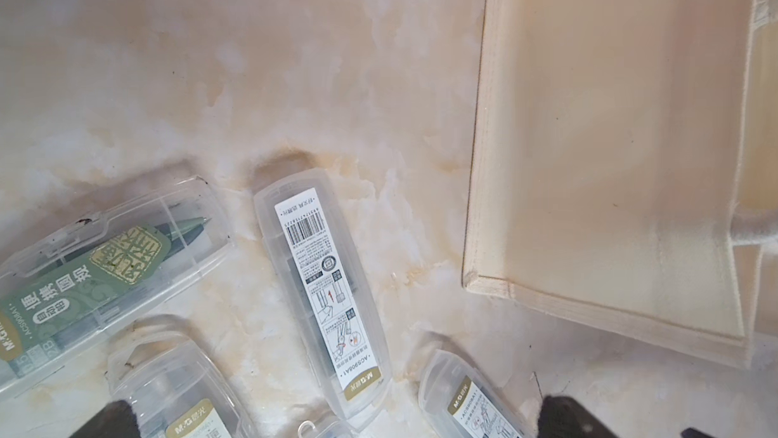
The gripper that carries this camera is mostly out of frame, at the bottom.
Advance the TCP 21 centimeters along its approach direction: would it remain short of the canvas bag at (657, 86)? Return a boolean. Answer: False
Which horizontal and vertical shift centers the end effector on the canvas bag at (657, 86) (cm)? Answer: 16.8 centimeters to the right and 3.3 centimeters up to line up with the canvas bag at (657, 86).
